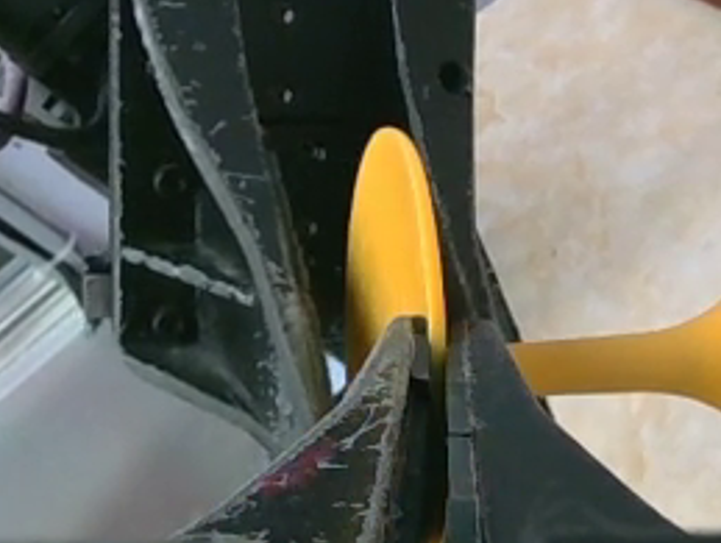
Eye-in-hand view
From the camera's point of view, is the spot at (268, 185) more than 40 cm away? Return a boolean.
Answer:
False
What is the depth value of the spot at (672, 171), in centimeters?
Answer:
Roughly 51.9 cm from the viewpoint.
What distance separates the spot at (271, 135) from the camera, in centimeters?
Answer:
22.6 cm or so.
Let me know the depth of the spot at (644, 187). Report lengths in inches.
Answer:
20.8 in or so.
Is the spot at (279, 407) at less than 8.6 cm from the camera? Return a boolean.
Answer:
False
